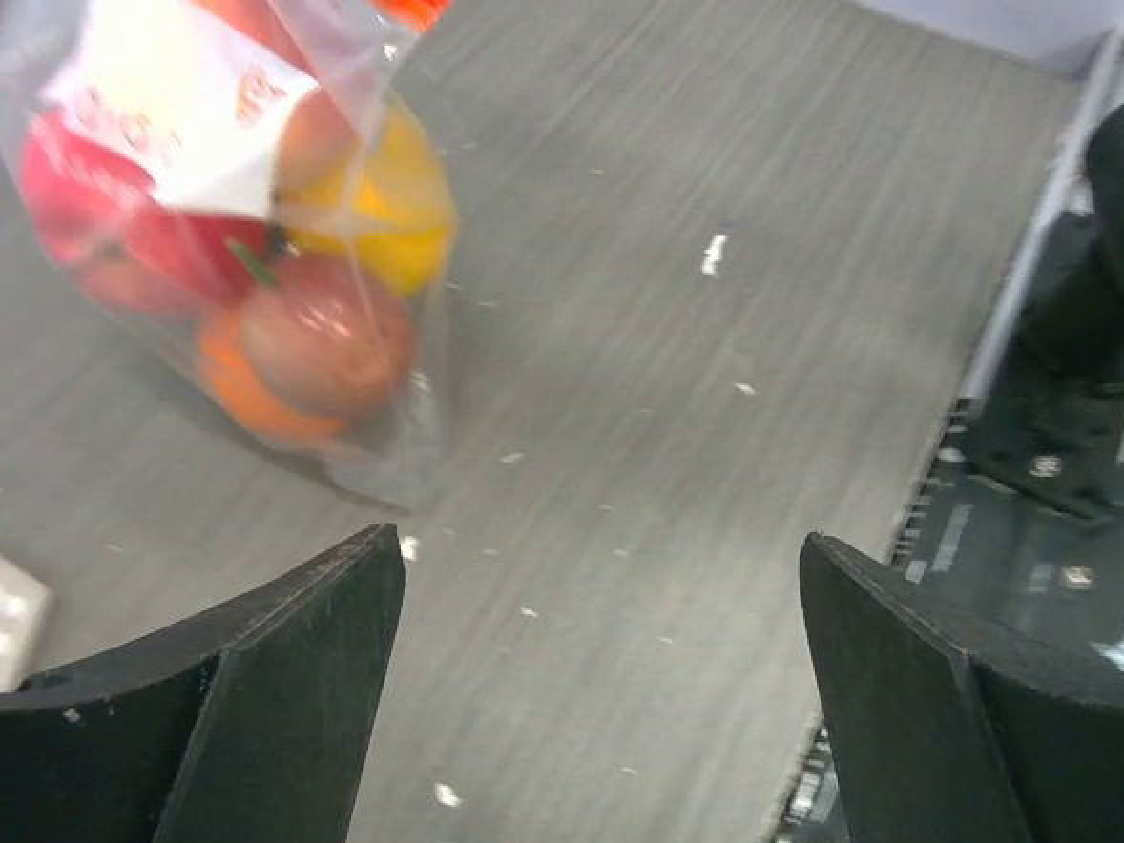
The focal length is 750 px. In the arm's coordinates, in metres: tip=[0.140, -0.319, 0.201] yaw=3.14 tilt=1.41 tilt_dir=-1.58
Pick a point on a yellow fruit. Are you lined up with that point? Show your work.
Yellow fruit: at (395, 220)
Going straight down, the gripper lands at: (580, 726)
Gap right in the image ≈ -0.078 m
Gap up in the image ≈ 0.163 m
Image right, in the arm's axes = (cos(yaw), sin(yaw)) = (cos(3.14), sin(3.14)) = (-1.000, 0.002)
Image up, in the arm's axes = (-sin(yaw), cos(yaw)) = (-0.002, -1.000)
Move = gap right × image right + gap up × image up = -0.078 × (-1.000, 0.002) + 0.163 × (-0.002, -1.000) = (0.078, -0.163) m
Target = tip + move = (0.140, -0.319) + (0.078, -0.163) = (0.218, -0.482) m
Length of the move = √(0.078² + (-0.163)²) = 0.181 m
Lined up (within 0.02 m)? 0.181 ≥ 0.02, so no
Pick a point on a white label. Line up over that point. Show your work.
White label: at (166, 86)
Going straight down, the gripper lands at: (580, 726)
Gap right in the image ≈ -0.115 m
Gap up in the image ≈ 0.119 m
Image right, in the arm's axes = (cos(yaw), sin(yaw)) = (cos(3.14), sin(3.14)) = (-1.000, 0.002)
Image up, in the arm's axes = (-sin(yaw), cos(yaw)) = (-0.002, -1.000)
Move = gap right × image right + gap up × image up = -0.115 × (-1.000, 0.002) + 0.119 × (-0.002, -1.000) = (0.115, -0.119) m
Target = tip + move = (0.140, -0.319) + (0.115, -0.119) = (0.255, -0.438) m
Length of the move = √(0.115² + (-0.119)²) = 0.165 m
Lined up before the move (within 0.02 m)? 0.165 ≥ 0.02, so no
